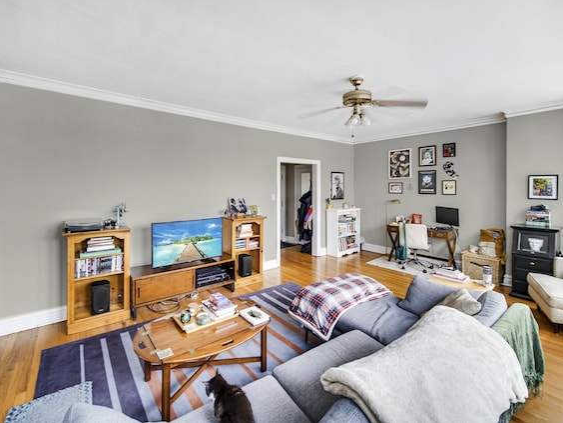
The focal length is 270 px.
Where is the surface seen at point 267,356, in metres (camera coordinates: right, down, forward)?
(-0.13, 1.25, 2.33)

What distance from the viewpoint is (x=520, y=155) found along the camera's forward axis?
405cm

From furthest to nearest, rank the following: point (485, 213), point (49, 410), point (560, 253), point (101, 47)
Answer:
point (485, 213) → point (560, 253) → point (101, 47) → point (49, 410)

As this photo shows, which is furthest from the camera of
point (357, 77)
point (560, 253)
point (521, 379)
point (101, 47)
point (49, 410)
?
point (560, 253)

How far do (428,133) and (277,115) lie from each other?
122 inches

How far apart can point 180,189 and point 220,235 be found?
0.86 metres

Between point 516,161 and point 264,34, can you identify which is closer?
point 264,34

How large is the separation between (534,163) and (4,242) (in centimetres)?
654

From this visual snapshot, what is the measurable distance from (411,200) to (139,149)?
198 inches

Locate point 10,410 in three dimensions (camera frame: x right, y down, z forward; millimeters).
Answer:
(-1784, 1305, 1691)

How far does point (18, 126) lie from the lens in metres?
2.60

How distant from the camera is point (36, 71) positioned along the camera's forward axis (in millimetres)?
2508

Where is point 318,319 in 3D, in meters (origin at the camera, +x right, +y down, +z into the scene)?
(0.32, 0.94, 2.36)

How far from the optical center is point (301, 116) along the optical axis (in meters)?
4.22

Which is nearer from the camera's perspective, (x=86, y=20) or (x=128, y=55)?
(x=86, y=20)

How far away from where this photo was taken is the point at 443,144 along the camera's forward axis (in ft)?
16.8

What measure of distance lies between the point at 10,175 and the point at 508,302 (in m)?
6.02

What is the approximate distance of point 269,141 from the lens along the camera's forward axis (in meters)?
4.76

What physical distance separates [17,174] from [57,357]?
6.03 ft

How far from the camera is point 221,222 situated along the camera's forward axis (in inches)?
150

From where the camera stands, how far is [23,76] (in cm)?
257

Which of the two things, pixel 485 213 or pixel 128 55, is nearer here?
pixel 128 55

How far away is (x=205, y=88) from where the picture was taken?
3.03 meters
